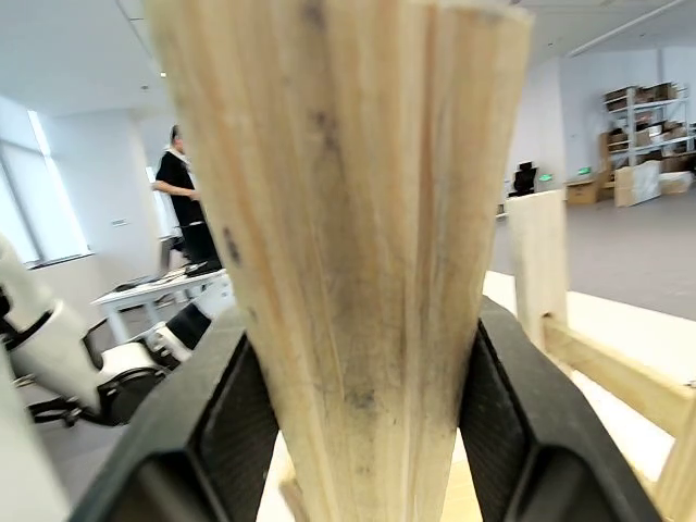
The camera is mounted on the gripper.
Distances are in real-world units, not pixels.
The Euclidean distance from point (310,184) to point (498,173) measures 3.1 cm.
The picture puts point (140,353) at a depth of 36.0 cm.
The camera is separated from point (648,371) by 18.2 cm.
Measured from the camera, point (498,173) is 5.4 cm away.
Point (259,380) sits 7.0 cm from the camera.
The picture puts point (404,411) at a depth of 7.0 cm.
